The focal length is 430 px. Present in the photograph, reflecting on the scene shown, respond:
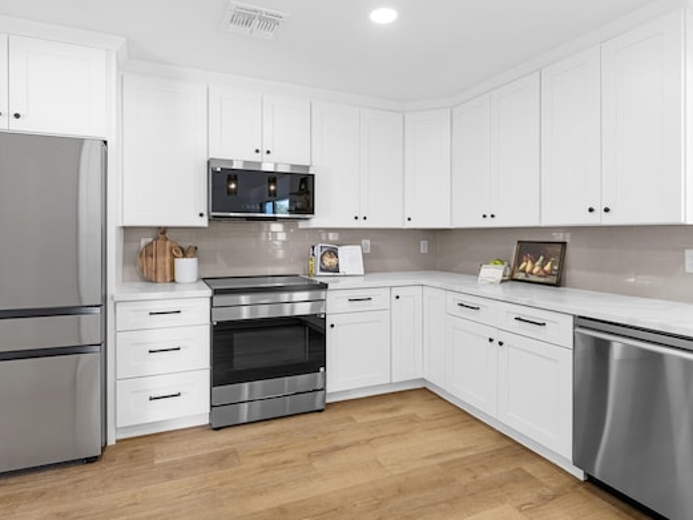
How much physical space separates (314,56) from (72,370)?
241 centimetres

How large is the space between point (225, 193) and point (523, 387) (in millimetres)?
2301

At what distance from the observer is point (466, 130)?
358 cm

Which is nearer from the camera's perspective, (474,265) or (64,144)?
(64,144)

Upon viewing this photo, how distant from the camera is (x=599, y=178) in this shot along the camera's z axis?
8.40 feet

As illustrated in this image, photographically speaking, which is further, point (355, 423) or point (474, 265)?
point (474, 265)

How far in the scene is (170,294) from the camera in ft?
8.62

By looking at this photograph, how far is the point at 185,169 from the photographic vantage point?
2.99 metres

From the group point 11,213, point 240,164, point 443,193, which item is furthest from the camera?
point 443,193

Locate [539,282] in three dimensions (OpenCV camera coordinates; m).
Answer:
(1.40, 0.16, 3.23)

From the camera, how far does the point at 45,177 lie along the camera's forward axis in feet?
7.17

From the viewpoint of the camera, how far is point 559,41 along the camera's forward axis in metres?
2.70

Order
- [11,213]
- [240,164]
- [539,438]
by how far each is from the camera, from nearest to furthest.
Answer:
[11,213] → [539,438] → [240,164]

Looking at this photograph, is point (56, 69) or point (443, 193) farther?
point (443, 193)

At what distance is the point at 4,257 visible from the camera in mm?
2098

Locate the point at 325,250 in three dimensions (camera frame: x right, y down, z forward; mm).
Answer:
(-188, -81, 3682)

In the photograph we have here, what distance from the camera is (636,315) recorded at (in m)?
2.06

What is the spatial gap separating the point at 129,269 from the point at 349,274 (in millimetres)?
1771

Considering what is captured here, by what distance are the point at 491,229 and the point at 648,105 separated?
1.58m

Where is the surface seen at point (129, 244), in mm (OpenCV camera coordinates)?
(-1642, -122, 3138)

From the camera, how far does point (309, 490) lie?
215cm

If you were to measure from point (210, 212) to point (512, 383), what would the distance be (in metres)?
2.27

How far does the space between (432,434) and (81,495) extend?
2.02 m
